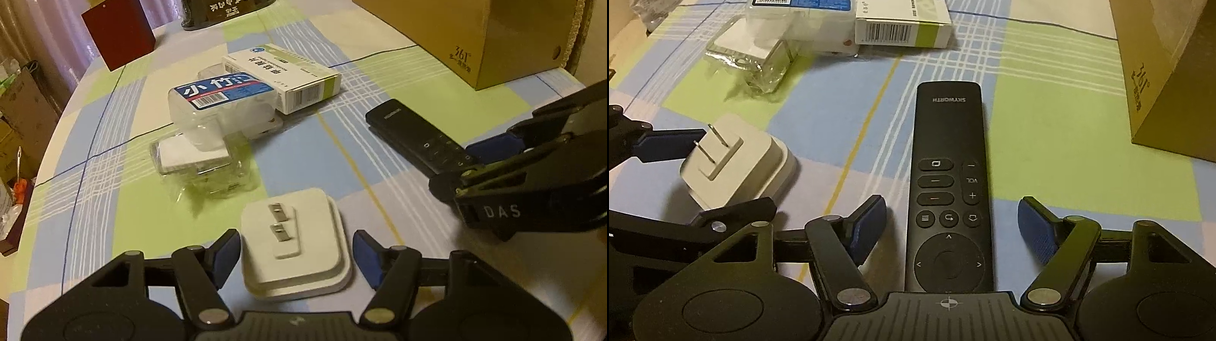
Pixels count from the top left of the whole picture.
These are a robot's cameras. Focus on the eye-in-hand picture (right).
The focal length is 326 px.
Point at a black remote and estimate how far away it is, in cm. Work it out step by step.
Position in the image: (949, 185)
Opposite edges: (910, 187), (988, 187)
Apparent size = 988 − 910 = 78 px
True size ≈ 3.6 cm
Depth = focal length × true size ÷ apparent size = 326 × 3.6 ÷ 78 = 15.0 cm
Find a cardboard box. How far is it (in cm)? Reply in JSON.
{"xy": [1201, 42], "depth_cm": 12.0}
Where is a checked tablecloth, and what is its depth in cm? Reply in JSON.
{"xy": [1036, 50], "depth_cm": 24.6}
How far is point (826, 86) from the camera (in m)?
0.224
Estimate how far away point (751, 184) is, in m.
0.146
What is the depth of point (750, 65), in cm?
20.4
